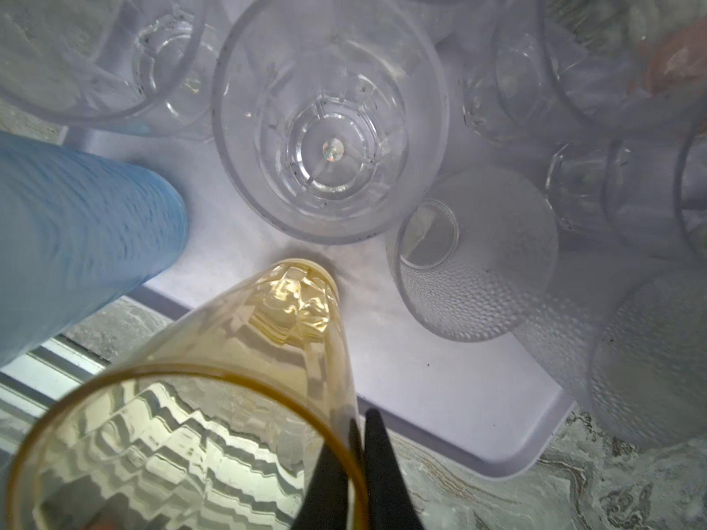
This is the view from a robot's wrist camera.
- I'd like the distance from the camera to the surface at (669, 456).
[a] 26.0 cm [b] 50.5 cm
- [a] 26.0 cm
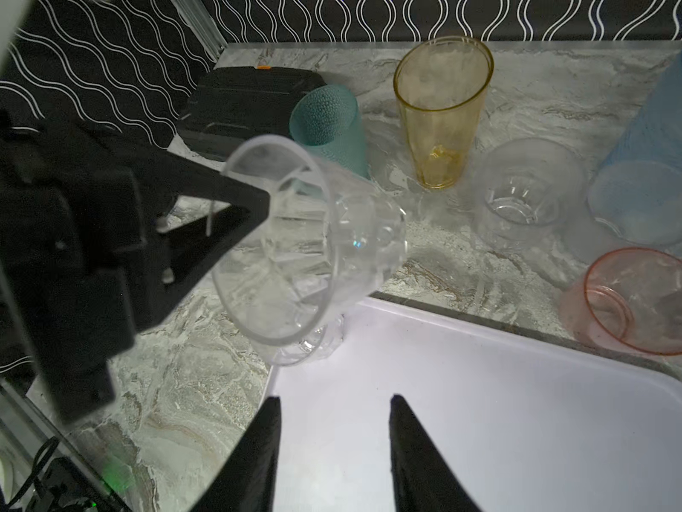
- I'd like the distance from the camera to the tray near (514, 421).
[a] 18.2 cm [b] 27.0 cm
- [b] 27.0 cm
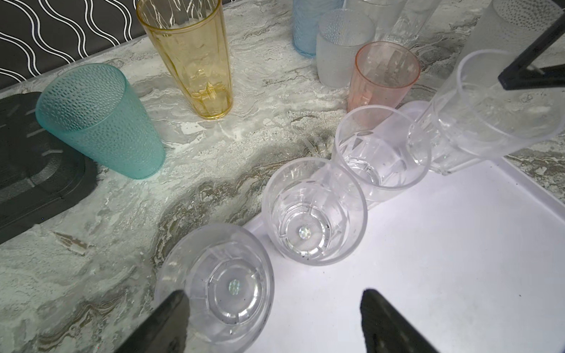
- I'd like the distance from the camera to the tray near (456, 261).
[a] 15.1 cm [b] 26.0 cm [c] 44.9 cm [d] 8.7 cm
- [b] 26.0 cm
